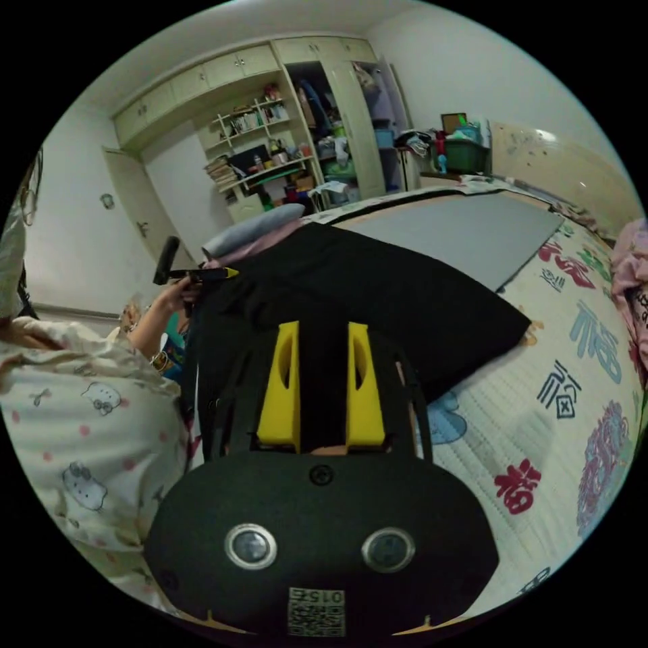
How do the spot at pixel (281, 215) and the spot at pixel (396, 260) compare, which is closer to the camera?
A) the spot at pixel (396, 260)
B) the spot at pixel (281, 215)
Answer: A
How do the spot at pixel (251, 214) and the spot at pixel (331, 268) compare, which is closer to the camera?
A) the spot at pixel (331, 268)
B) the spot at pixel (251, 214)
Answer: A
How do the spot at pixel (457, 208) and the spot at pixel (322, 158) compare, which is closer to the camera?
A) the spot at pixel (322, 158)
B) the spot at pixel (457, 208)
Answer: B
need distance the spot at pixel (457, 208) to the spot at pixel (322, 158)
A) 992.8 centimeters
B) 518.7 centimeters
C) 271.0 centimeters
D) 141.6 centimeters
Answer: C
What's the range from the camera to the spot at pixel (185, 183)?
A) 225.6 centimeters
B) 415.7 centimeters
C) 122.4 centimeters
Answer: A
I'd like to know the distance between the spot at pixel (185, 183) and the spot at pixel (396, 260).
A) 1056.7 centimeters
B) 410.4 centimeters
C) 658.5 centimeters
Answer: B
